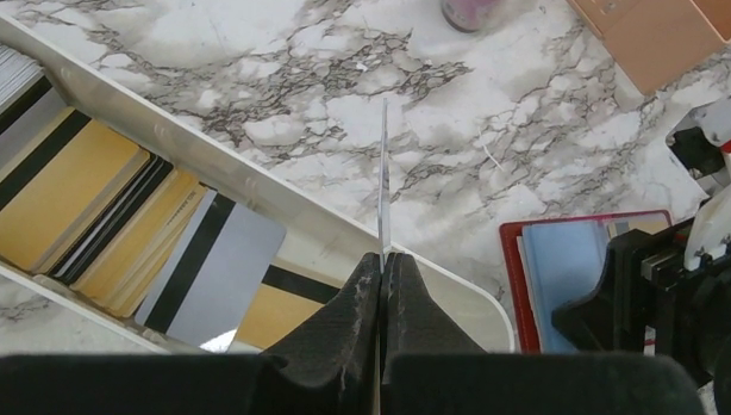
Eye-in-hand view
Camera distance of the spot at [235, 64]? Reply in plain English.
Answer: Looks like 366 millimetres.
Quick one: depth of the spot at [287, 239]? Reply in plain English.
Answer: Looks like 338 millimetres.
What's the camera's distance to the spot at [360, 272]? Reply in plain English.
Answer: That's 125 millimetres.
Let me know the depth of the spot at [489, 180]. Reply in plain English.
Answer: Somewhere near 386 millimetres.
